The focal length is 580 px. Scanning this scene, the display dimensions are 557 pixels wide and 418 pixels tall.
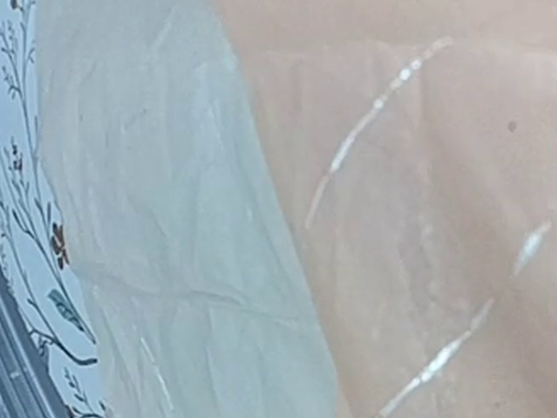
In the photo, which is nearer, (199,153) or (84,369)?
(199,153)

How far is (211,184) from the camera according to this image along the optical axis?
0.360ft

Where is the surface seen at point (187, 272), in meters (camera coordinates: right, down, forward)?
(-0.019, 0.013, 0.120)

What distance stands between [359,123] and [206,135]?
4.8 cm

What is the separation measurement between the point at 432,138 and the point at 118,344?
0.118 m

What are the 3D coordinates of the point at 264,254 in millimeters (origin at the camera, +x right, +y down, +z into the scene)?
(-2, 8, 100)

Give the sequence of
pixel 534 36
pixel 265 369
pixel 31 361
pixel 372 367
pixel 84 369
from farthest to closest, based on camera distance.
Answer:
pixel 31 361 > pixel 84 369 > pixel 265 369 > pixel 372 367 > pixel 534 36

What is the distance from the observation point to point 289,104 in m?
0.078

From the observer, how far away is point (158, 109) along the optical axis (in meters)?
0.121

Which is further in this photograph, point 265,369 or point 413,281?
point 265,369

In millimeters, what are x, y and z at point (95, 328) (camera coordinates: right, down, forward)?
(-55, 34, 164)

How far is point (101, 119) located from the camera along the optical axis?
0.141m

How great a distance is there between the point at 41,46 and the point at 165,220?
0.278 ft

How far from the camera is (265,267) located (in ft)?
0.330

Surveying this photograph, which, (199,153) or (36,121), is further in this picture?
(36,121)

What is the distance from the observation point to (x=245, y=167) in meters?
0.101

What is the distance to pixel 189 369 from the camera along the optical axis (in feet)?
0.411

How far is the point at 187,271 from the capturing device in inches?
4.71

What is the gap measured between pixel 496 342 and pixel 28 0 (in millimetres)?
194

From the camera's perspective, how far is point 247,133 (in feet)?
0.329

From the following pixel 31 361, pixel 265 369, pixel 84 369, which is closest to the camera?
pixel 265 369

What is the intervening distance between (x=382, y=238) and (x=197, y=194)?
0.055 metres

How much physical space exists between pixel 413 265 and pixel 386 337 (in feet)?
0.034
